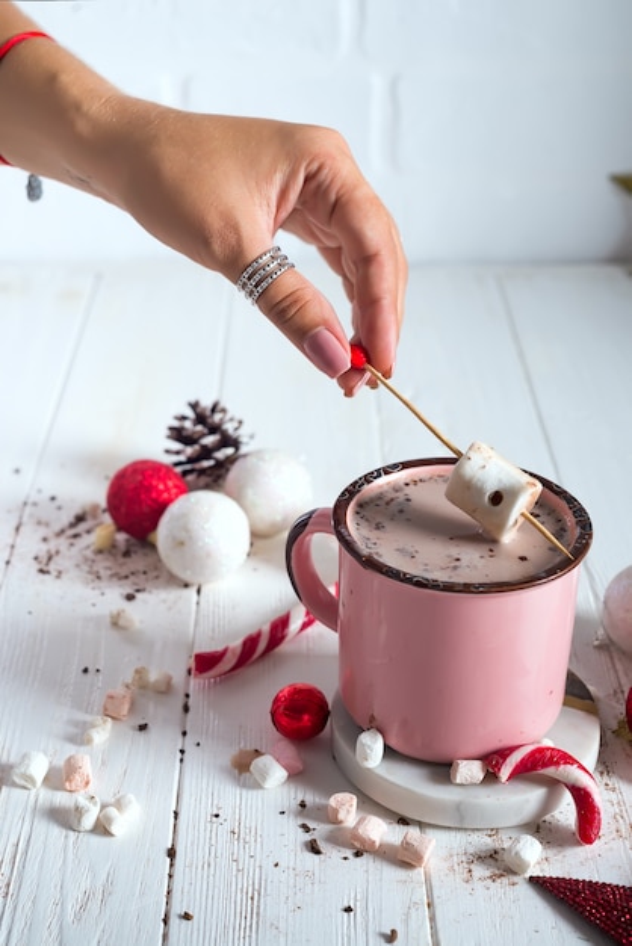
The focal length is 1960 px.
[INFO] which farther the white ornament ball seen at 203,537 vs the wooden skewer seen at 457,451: white ornament ball
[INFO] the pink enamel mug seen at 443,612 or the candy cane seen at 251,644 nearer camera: pink enamel mug
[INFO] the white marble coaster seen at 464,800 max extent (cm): 8
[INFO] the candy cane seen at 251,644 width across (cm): 1
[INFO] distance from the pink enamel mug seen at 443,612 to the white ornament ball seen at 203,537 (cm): 18
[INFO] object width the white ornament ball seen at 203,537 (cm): 4
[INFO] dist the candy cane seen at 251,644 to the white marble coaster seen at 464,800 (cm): 12
